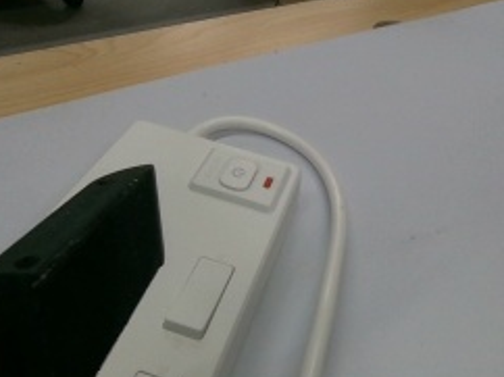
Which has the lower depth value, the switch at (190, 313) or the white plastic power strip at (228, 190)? The switch.
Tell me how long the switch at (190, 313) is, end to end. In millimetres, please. Roughly 28 millimetres.
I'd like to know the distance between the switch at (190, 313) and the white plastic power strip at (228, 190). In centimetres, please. Roughly 5.6 centimetres.
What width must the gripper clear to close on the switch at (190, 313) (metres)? Roughly 0.013 metres.
